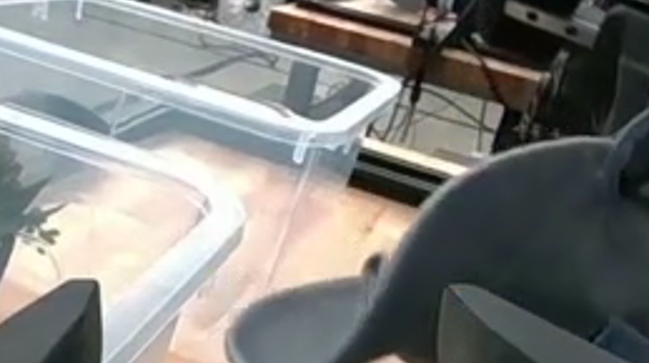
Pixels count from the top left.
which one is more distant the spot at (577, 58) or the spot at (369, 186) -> spot at (369, 186)
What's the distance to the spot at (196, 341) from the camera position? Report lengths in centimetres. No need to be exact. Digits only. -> 45
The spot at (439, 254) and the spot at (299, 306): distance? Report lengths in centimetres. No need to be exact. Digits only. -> 10
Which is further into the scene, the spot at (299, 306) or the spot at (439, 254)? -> spot at (299, 306)
